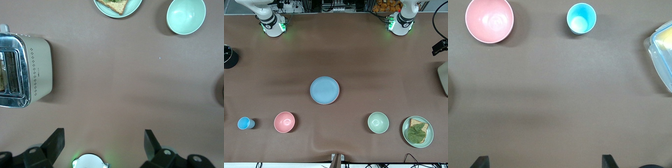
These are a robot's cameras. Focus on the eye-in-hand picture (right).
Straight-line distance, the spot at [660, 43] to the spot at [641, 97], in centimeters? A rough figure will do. The distance is about 17 centimeters.
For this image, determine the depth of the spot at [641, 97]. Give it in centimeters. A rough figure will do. The camera is 59 centimeters from the spot at [641, 97].
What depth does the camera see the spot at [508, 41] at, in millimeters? 575 millimeters.
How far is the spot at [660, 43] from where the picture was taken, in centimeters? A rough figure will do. I'd say 50 centimeters.
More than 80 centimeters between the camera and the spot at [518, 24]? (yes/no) No.
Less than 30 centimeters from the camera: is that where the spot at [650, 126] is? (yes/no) No.
